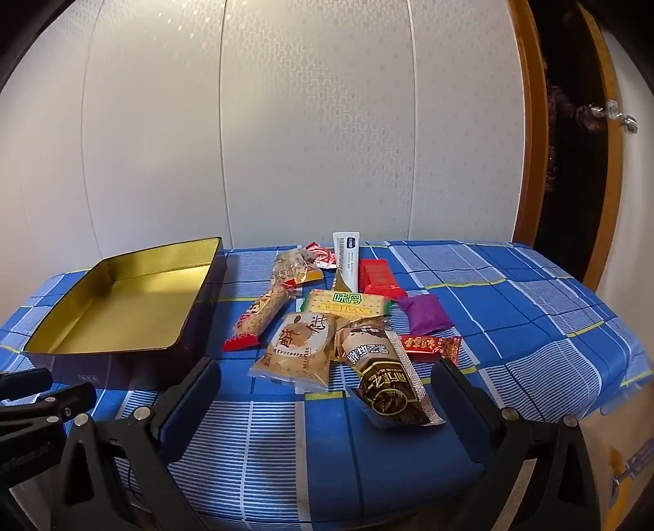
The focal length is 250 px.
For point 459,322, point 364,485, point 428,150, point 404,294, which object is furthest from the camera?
point 428,150

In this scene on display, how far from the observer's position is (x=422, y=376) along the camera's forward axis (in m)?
0.202

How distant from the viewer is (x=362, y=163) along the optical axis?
0.455 metres

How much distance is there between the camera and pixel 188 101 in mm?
344

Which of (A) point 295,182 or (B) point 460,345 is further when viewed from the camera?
(A) point 295,182

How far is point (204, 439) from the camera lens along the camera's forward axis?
15.0cm

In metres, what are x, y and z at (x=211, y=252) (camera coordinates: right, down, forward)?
(-0.198, -0.055, 0.403)

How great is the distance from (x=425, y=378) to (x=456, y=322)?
0.101 metres

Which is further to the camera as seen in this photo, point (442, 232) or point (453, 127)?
point (442, 232)

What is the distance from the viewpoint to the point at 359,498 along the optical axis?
0.380ft

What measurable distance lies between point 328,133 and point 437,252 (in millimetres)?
310

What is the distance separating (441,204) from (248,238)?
0.436m

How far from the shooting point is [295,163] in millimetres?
444

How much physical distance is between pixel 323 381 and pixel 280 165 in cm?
40.5

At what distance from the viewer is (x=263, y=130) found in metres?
0.403

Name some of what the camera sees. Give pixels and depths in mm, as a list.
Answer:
- round-label biscuit pack (299, 347): 216 mm
- brown packet (384, 380): 166 mm
- blue checked cloth (511, 294): 311 mm
- empty gold-lined tin (135, 302): 315 mm

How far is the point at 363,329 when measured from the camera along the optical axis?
0.711 ft

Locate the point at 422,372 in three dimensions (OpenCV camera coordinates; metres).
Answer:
(0.088, 0.080, 0.206)
